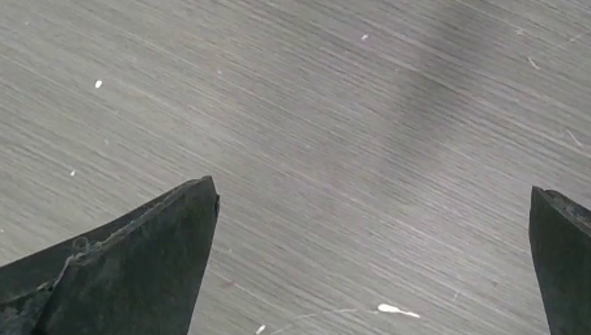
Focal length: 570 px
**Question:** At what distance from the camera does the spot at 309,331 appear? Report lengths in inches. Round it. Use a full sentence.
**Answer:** Looking through the camera, the spot at 309,331 is about 14 inches away.

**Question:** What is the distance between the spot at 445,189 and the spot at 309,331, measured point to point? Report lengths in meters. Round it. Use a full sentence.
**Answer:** The spot at 445,189 and the spot at 309,331 sit about 0.13 meters from each other.

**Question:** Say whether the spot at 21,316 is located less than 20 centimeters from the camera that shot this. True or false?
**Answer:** True

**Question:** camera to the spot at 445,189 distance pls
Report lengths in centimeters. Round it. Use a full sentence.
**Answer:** The distance from the camera to the spot at 445,189 is 32 centimeters.

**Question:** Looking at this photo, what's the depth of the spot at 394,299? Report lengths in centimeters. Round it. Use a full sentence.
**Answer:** The depth of the spot at 394,299 is 34 centimeters.

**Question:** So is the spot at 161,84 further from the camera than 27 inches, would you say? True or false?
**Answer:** False

